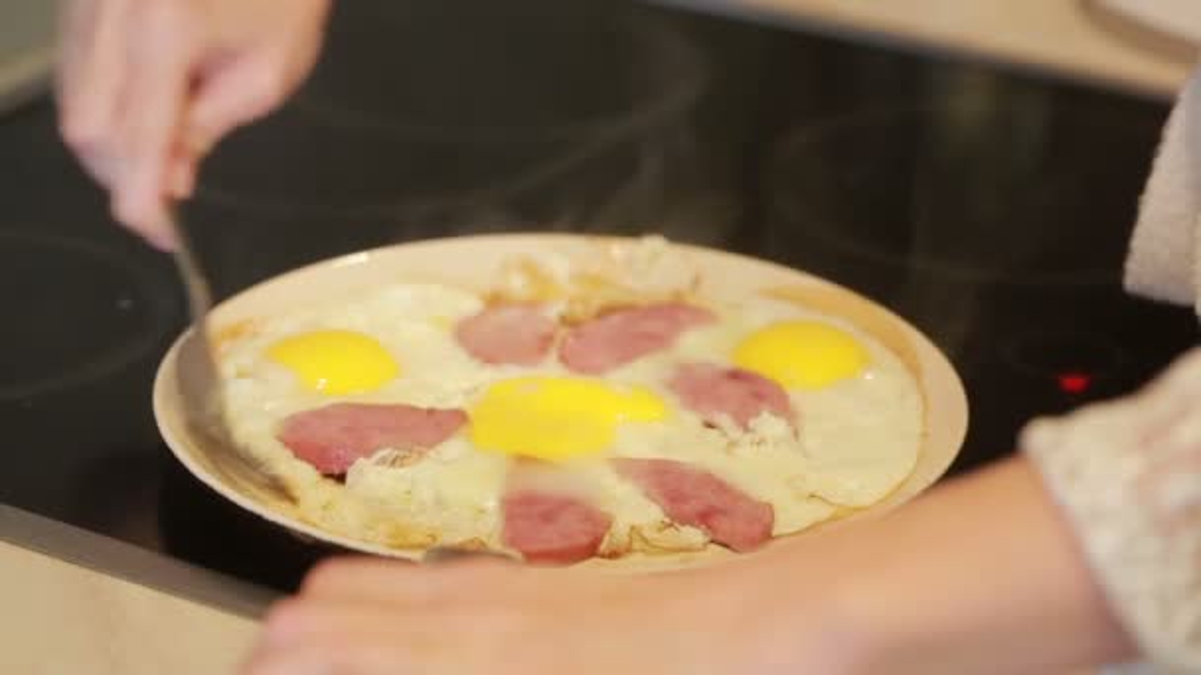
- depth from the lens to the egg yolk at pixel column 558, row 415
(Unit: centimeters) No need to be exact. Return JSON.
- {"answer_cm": 75}
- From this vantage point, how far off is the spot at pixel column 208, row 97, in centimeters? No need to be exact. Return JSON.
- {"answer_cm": 72}
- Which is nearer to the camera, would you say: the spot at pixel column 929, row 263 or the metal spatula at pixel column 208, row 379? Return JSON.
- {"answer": "metal spatula at pixel column 208, row 379"}
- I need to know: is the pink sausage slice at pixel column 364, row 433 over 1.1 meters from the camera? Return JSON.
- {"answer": false}
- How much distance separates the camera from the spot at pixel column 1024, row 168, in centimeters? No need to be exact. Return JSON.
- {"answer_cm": 95}
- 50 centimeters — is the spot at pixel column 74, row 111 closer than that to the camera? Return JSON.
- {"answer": false}
